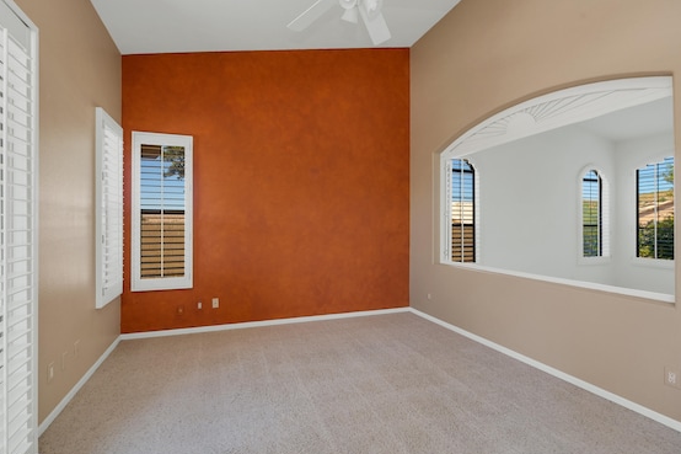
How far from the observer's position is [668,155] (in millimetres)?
6001

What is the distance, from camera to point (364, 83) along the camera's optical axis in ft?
16.4

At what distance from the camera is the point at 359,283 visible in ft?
16.5

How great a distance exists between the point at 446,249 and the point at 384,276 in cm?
98

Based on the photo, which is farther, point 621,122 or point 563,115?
point 621,122

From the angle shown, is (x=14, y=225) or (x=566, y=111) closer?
(x=14, y=225)

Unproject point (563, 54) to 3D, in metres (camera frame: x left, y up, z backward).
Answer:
(-1.87, 1.45, -2.99)

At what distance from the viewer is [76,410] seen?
249 cm

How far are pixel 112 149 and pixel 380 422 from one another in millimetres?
3581

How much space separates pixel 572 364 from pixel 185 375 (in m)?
3.31

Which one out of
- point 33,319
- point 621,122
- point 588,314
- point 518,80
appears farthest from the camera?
point 621,122

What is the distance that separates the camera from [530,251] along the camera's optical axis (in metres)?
6.04

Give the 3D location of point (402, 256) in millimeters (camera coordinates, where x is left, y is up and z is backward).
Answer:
(-916, -437, -5287)

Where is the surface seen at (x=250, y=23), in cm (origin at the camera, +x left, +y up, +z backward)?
(101, 225, -382)

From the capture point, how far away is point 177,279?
4.17 meters

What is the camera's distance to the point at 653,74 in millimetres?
2454

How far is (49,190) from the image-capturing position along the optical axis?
7.62 feet

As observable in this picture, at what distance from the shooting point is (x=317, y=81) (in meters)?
4.77

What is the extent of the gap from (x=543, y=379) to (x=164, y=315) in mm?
3991

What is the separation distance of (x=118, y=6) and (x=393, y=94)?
3.48 metres

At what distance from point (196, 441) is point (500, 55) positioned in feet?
13.9

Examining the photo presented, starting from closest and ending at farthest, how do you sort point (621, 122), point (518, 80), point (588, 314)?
point (588, 314)
point (518, 80)
point (621, 122)

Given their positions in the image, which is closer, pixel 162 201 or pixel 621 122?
pixel 162 201
